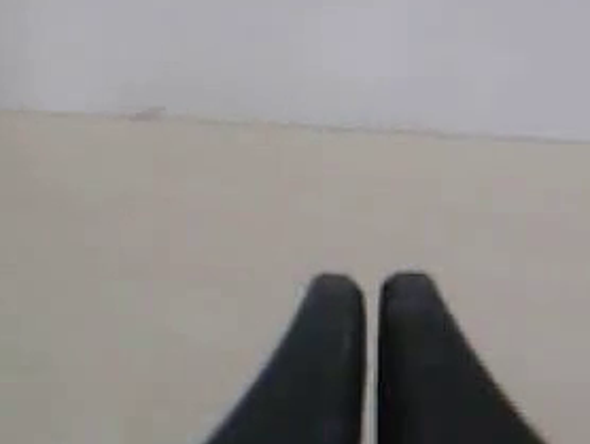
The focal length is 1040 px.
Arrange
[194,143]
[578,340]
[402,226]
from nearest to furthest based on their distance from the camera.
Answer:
[578,340] → [402,226] → [194,143]

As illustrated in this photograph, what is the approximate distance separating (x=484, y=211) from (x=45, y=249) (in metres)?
0.268

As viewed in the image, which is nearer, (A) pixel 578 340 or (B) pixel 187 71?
(A) pixel 578 340

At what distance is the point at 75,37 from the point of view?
700 mm

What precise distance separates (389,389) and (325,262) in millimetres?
535

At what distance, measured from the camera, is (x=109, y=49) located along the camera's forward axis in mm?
703

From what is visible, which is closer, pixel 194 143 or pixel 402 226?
pixel 402 226

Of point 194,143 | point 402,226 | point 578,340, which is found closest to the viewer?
point 578,340

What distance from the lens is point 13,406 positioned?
0.561m

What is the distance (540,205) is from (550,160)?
0.047 metres

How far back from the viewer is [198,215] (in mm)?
665

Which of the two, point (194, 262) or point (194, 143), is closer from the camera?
point (194, 262)

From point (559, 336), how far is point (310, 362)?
506 millimetres

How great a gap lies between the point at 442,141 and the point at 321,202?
0.338ft

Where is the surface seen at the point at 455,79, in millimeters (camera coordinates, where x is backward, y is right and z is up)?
(-682, 106, 93)

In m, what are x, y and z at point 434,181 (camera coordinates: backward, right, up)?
(-0.681, 0.090, 0.026)

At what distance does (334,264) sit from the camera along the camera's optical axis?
0.629 meters

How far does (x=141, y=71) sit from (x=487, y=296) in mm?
280

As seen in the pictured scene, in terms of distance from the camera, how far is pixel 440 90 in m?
0.690

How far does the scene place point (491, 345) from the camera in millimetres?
578

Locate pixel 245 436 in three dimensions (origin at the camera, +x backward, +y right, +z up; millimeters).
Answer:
(-85, -4, -16)

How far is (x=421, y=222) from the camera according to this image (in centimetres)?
65.4

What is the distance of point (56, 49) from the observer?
709mm
